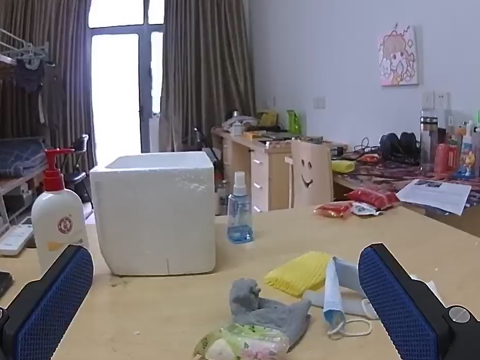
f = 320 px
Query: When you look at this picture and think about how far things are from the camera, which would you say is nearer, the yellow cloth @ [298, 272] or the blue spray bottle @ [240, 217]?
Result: yellow cloth
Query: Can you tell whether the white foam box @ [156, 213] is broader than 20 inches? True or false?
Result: false
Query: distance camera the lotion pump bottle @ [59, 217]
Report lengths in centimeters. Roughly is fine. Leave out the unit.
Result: 35
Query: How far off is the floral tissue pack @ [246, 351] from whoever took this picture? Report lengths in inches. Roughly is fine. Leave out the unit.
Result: 10
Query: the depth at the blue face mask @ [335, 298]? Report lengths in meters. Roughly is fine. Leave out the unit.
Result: 0.29
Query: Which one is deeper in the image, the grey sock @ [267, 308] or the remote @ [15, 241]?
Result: remote
